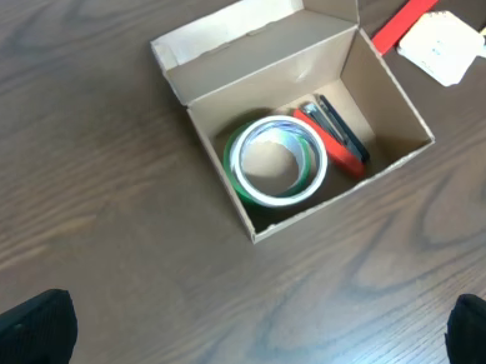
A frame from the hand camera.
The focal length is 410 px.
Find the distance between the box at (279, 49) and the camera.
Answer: About 419 millimeters.
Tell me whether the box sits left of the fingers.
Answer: No.
